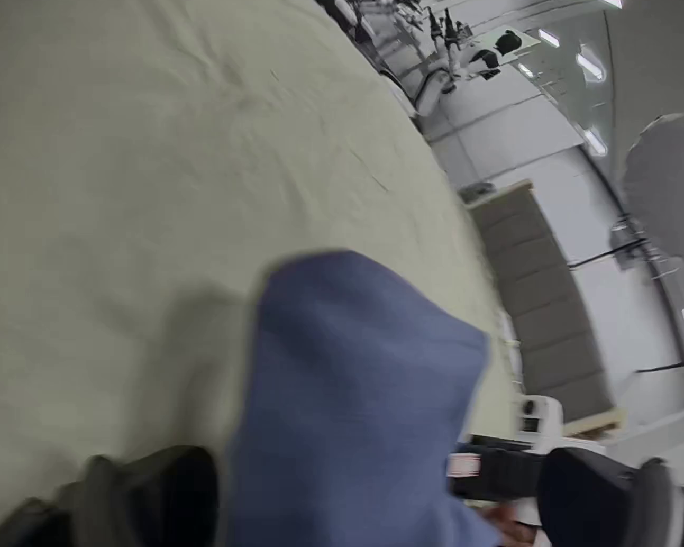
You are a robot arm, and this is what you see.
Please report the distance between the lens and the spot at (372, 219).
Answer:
289 mm
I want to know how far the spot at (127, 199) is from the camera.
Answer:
100 mm
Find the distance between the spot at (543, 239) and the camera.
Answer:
1105 mm
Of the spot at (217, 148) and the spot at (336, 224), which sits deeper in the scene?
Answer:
the spot at (336, 224)
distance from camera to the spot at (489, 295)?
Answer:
895 mm
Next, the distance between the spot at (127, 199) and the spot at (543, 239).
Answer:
1391 mm
